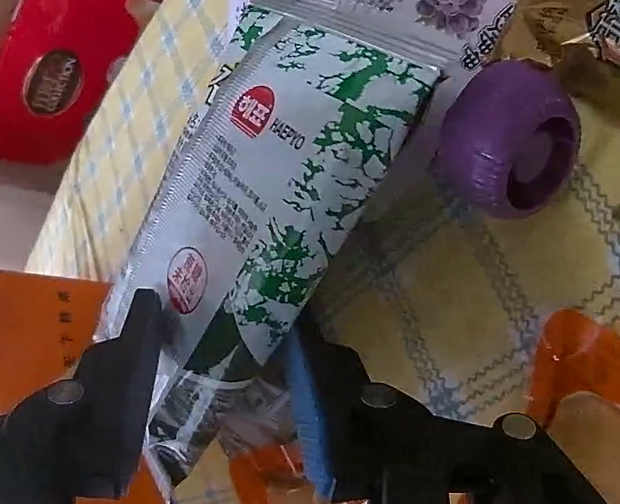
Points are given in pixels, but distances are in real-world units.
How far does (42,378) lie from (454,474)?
0.554 feet

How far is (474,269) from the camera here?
126mm

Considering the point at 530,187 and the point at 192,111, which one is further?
the point at 192,111

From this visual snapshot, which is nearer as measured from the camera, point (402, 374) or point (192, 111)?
point (402, 374)

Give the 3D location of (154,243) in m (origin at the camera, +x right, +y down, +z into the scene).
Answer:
(-0.040, -0.002, 0.120)

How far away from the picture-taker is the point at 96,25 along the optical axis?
1.625 feet

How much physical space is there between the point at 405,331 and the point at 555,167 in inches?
2.50

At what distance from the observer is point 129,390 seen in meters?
0.081

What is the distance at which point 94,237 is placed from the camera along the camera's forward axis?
310mm

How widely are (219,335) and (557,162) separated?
0.088 metres

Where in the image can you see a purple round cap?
[512,147]

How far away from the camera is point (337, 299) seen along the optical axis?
15.8cm

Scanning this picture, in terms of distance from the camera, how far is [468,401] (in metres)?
0.122

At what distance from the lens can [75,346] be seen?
19.2cm

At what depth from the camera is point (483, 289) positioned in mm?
124

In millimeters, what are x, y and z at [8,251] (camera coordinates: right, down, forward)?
(-360, 9, 494)

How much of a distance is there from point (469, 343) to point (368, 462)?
2.39 inches
